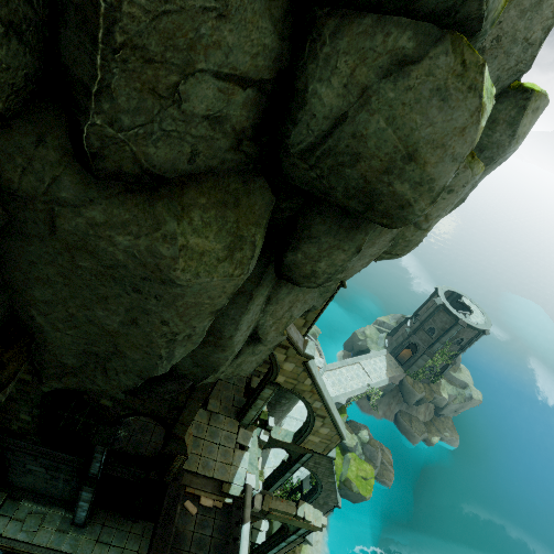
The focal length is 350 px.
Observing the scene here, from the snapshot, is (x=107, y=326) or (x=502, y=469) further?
(x=502, y=469)

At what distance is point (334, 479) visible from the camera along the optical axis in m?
24.4

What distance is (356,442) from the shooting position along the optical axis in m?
36.5

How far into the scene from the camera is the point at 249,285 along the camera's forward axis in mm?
6463

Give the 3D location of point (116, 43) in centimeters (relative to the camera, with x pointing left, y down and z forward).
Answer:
(114, -166, 244)

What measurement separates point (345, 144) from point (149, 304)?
3156 mm

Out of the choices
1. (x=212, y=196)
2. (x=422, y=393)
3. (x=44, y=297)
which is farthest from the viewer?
(x=422, y=393)

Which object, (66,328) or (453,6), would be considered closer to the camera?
(453,6)

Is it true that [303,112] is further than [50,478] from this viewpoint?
No

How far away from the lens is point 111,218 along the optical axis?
3.64 metres

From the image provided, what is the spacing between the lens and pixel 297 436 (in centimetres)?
2193

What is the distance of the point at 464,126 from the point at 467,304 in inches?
1775

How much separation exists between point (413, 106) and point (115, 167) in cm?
291

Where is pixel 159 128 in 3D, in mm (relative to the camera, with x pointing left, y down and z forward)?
(1073, -1353, 3149)

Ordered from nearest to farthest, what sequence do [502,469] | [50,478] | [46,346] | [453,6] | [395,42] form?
[453,6] < [395,42] < [46,346] < [50,478] < [502,469]

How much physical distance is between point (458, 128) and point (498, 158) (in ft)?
18.5

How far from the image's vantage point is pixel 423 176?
370 cm

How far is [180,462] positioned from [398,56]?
1735cm

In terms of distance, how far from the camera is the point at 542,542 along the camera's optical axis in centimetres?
4704

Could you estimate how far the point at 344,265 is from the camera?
537 cm

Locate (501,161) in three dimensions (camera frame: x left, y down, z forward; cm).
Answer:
(-506, -262, 814)

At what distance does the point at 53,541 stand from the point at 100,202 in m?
24.3

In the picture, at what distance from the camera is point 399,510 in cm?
4008
